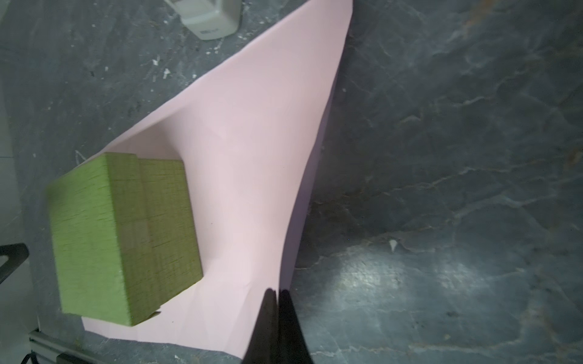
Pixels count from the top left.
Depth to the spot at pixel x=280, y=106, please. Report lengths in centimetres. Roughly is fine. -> 17 cm
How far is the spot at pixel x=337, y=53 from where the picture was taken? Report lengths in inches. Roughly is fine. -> 6 in
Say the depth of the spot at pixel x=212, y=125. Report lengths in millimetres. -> 207 mm
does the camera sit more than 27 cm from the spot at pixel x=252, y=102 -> no
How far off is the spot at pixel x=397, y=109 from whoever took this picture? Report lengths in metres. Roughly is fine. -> 0.14 m
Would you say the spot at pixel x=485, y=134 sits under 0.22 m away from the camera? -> yes
